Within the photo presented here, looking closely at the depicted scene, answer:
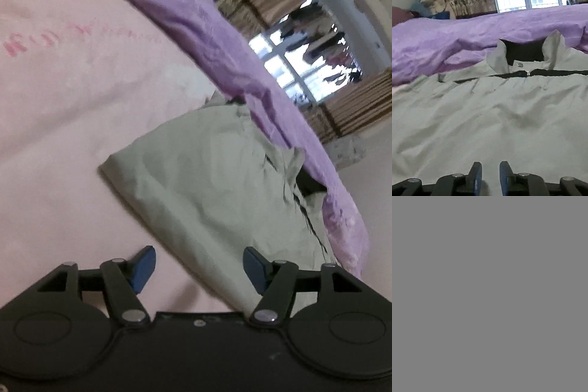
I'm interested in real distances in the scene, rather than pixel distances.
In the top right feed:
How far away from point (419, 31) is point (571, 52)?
131.4cm

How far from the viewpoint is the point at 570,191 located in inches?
2.84

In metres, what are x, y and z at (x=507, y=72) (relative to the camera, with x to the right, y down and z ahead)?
(0.037, -0.054, 0.414)

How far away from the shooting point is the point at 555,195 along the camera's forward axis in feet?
0.263

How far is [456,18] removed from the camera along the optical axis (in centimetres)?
227.7

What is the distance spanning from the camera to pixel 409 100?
0.363 meters

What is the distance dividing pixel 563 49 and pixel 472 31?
0.414 m

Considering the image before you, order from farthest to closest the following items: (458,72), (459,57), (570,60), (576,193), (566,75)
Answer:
(459,57)
(458,72)
(570,60)
(566,75)
(576,193)

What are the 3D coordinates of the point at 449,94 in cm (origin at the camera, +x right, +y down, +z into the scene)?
(-7.1, -0.7, 35.4)

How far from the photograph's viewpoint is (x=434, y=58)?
561mm

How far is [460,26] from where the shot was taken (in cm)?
80.2

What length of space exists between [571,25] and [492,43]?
0.223 meters

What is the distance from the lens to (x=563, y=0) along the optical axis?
10.939 feet

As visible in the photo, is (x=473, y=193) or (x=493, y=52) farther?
(x=493, y=52)

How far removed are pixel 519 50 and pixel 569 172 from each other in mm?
339

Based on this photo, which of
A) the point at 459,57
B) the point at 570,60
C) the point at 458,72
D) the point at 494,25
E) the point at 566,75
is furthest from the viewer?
the point at 494,25

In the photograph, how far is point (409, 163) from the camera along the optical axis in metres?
0.223

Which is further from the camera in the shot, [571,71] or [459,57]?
[459,57]

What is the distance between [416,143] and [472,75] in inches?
8.70

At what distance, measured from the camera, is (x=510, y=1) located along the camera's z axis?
3.577 meters

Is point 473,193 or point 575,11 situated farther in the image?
point 575,11

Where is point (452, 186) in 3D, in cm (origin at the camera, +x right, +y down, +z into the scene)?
(-1.6, 3.8, 8.0)

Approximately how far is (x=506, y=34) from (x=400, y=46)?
1.654 ft
